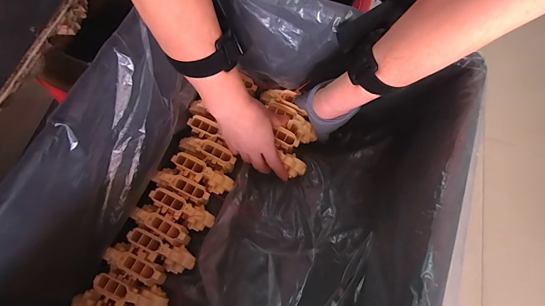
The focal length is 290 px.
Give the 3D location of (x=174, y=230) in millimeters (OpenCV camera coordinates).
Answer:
(-147, 116, 431)

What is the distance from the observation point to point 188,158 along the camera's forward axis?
18.51 inches

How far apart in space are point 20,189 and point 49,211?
0.05m

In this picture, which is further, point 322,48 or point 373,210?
point 373,210

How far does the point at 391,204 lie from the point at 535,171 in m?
1.20

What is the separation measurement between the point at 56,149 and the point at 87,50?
0.36 m

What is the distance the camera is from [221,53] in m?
0.30

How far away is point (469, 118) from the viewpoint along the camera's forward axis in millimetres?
294

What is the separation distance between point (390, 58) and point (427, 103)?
0.489 ft

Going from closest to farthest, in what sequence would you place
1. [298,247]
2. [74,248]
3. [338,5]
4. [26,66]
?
1. [26,66]
2. [338,5]
3. [74,248]
4. [298,247]

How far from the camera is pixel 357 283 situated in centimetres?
37.8

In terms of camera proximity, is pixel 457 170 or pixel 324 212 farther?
pixel 324 212

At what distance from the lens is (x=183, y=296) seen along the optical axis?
43.7 cm

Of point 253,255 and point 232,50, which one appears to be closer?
point 232,50

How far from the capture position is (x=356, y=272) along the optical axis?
1.280 feet

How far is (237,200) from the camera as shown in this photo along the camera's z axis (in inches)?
19.75

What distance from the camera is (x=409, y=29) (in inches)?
9.64

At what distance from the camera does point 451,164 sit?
0.28 m

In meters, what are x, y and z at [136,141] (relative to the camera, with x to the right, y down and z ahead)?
(-0.185, -0.016, 0.390)

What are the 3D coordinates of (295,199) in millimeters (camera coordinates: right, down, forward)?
(39, 82, 502)

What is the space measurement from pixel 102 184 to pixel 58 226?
0.07 m

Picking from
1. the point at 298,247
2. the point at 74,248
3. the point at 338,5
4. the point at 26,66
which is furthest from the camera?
the point at 298,247

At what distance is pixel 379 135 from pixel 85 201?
0.43 metres
